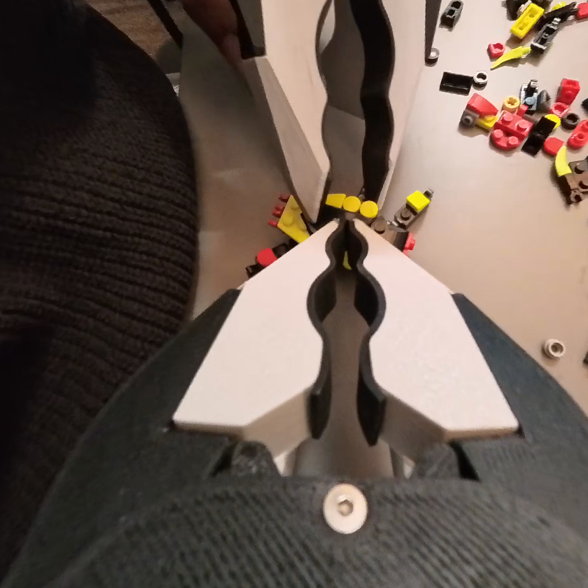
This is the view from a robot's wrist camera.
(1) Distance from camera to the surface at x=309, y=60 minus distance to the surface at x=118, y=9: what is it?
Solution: -105.7 centimetres
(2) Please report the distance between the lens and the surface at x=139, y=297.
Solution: 16.8 centimetres
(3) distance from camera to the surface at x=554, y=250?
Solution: 15.2 centimetres
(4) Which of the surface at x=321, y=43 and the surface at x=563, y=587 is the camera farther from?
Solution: the surface at x=321, y=43
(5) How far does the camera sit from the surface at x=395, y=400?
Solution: 6.9 centimetres
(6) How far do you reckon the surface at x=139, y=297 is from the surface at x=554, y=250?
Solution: 18.5 centimetres
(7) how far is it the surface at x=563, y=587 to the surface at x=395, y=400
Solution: 3.3 centimetres
